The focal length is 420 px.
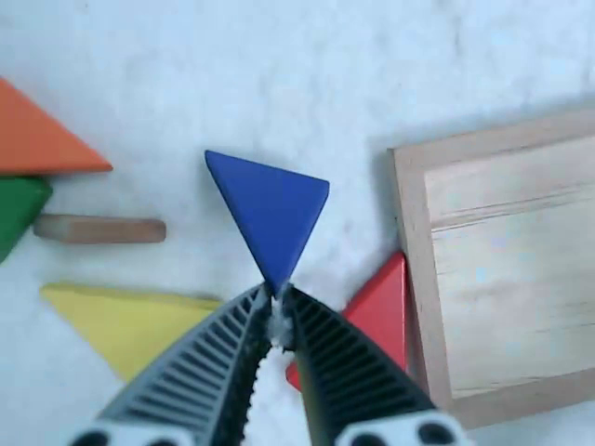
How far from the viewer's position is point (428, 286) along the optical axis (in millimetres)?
158

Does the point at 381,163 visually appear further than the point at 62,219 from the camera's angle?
Yes

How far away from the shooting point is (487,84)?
6.06 inches

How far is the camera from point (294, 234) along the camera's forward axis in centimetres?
13.2

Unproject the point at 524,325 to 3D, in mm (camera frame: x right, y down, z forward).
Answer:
(91, 41, 170)

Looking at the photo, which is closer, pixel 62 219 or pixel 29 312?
pixel 62 219

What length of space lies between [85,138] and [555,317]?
0.634 feet

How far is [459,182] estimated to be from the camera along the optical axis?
6.18 inches

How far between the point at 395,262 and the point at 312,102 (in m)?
0.067

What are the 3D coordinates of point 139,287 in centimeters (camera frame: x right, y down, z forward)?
(-6.1, 2.5, 16.2)

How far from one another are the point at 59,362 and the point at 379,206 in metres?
0.140

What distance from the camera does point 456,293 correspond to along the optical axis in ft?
0.543

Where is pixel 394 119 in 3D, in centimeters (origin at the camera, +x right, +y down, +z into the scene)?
(3.6, -3.8, 15.4)

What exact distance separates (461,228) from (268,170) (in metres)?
0.077

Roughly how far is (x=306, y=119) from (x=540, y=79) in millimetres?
87

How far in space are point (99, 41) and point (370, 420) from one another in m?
0.144

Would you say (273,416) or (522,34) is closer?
(522,34)

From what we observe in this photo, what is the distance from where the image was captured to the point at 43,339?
0.164 metres

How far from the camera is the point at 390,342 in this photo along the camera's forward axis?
16.3cm

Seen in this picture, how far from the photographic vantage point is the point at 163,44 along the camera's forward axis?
0.477 ft

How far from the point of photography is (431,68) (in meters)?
0.152
